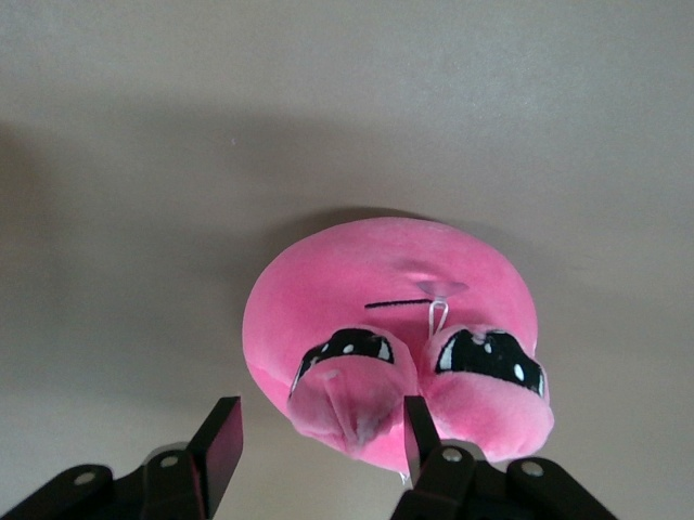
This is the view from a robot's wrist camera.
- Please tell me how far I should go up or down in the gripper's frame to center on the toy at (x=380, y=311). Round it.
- Measured in the wrist cam image, the toy at (x=380, y=311)'s vertical distance from the end effector's aim line is 0.03 m up.
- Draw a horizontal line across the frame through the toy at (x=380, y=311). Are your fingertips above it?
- No.
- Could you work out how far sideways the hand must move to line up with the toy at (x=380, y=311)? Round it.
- The TCP must translate sideways to align with the toy at (x=380, y=311), by 0.03 m right.
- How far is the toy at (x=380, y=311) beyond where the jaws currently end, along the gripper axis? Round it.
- Only counting the approach direction, the toy at (x=380, y=311) is forward of the fingertip plane by 0.05 m.
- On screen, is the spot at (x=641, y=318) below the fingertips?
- No.
